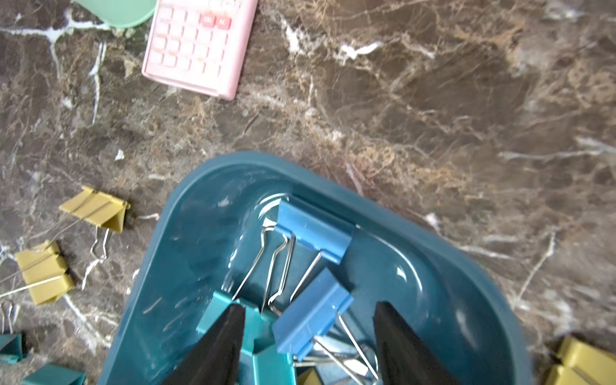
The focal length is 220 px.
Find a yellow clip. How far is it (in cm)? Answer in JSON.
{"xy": [95, 206], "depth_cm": 18.9}
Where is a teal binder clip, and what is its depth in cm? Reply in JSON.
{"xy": [56, 372], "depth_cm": 21.1}
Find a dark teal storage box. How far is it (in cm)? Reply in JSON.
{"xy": [401, 266], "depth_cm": 14.2}
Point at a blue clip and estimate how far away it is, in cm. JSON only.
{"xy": [306, 320], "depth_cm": 13.7}
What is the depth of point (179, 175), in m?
0.185
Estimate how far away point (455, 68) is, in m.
0.137
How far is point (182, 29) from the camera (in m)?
0.164
